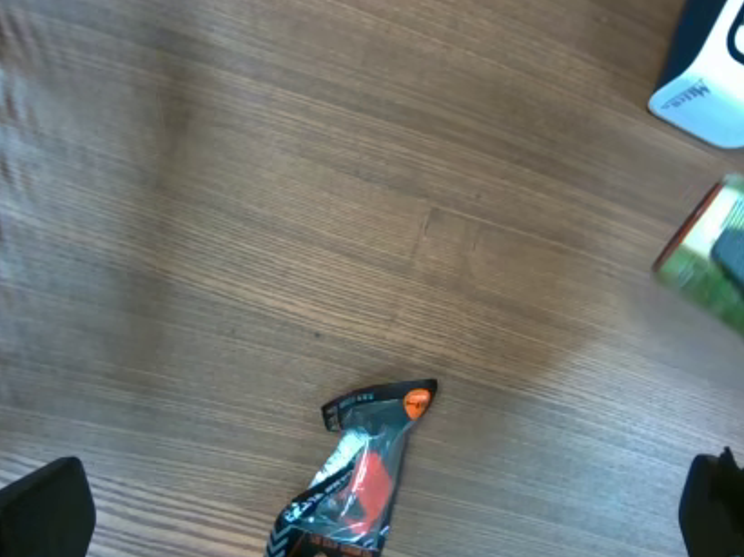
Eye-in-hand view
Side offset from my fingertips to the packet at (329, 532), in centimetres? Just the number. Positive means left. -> 3.6
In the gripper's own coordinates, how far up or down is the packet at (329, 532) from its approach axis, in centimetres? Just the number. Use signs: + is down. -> 22.0
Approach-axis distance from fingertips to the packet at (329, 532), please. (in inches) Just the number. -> 7.1
